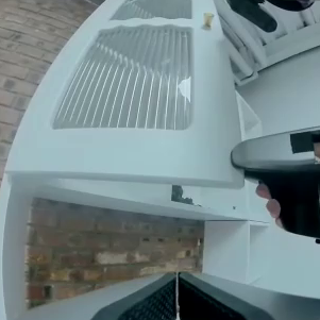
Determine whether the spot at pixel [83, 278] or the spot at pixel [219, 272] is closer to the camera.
spot at pixel [83, 278]
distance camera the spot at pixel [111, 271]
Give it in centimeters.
48.0
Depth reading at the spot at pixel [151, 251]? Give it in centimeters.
59.7
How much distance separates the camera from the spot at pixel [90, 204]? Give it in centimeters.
45.9
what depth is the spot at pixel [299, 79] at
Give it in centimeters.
105.6
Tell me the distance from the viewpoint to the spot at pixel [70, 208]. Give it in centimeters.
47.4
